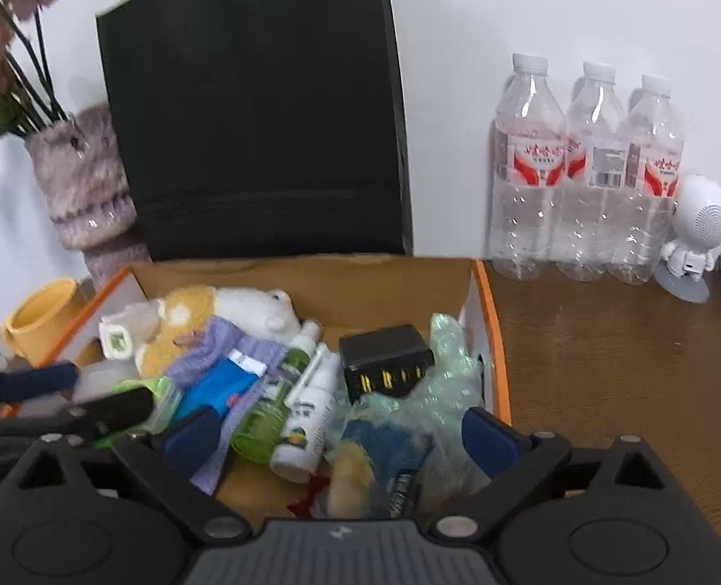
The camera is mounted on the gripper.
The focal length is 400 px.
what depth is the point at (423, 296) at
0.316 metres.

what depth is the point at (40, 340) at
0.283 metres.

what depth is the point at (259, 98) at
0.256 metres.

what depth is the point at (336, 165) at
0.279 metres.

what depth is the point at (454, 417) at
0.207 metres.

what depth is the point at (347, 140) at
0.265 metres.

